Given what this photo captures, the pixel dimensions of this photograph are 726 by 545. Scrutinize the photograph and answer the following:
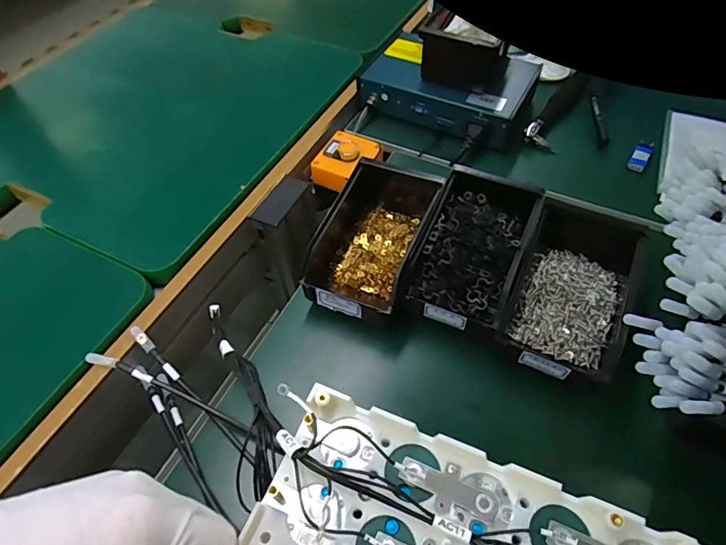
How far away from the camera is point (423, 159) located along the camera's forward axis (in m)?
0.655

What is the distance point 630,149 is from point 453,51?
0.280 metres

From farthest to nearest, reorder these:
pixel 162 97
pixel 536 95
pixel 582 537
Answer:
pixel 162 97 > pixel 536 95 > pixel 582 537

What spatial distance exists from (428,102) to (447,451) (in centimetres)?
52.1

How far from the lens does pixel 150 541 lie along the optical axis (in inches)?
7.17

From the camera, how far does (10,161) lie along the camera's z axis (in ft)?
2.527

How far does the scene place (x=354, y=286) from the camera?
0.507m

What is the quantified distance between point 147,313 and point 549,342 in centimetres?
39.9

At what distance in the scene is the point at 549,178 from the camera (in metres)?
0.628

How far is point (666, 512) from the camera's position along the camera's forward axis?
1.300 ft

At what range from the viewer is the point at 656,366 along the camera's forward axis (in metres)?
0.356

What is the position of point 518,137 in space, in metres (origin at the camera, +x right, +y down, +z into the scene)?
(0.222, -0.193, 0.657)

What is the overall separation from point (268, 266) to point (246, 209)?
0.097 metres

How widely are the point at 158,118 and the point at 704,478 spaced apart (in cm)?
108.5

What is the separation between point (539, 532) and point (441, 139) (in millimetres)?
547

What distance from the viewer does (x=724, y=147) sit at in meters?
0.641

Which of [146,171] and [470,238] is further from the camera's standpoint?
[146,171]

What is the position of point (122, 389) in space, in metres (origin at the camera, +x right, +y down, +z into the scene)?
(-0.240, 0.116, 0.457)

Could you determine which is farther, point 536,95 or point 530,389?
point 536,95

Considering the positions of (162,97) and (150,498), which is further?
(162,97)

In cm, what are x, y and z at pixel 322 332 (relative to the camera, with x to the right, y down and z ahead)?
(-4.4, 6.5, 50.0)

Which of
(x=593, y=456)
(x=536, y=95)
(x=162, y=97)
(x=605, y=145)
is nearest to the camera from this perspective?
(x=593, y=456)

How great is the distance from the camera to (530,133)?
650 mm
